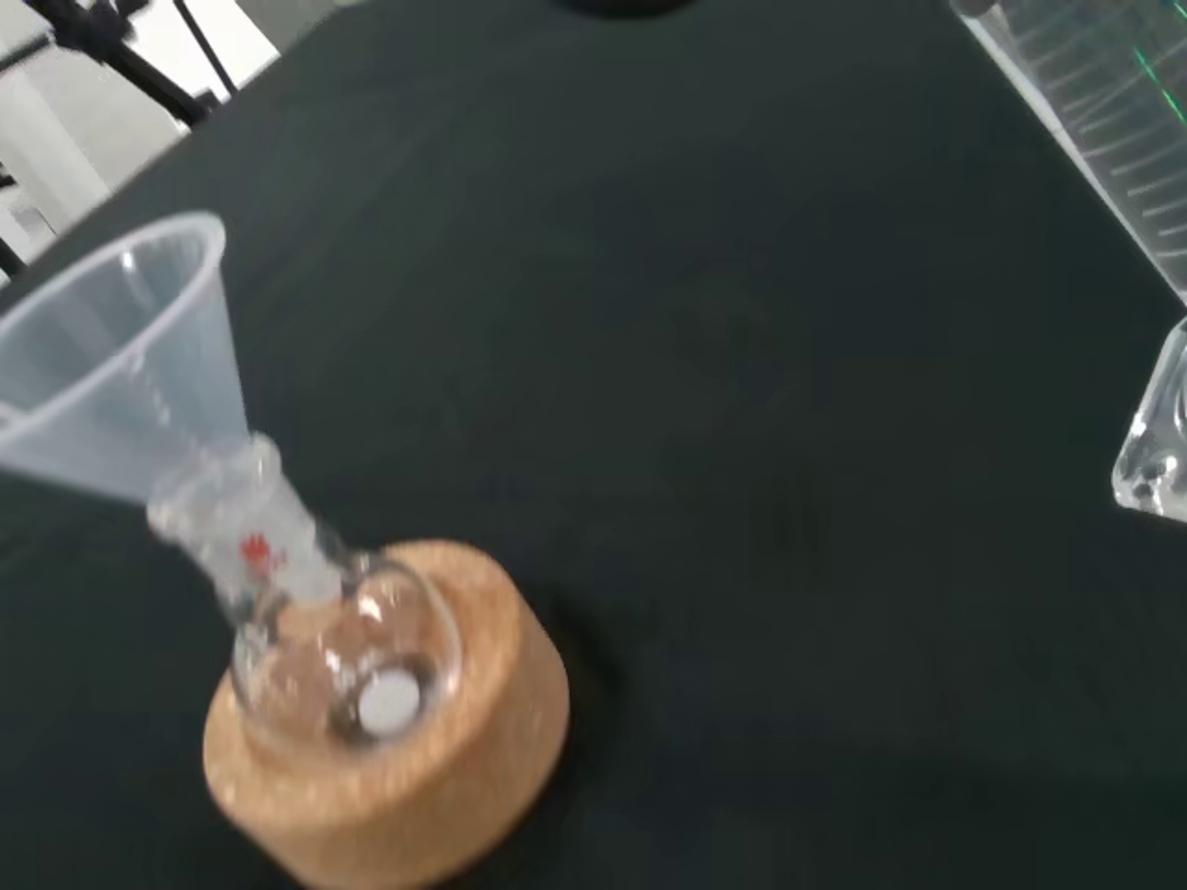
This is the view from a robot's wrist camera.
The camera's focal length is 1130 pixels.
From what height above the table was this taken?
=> 0.202 m
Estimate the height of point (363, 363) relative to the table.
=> 0.000 m
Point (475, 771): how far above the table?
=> 0.019 m
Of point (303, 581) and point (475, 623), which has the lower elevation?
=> point (475, 623)
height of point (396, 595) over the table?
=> 0.046 m
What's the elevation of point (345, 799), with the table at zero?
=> 0.029 m
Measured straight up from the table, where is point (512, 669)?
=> 0.027 m
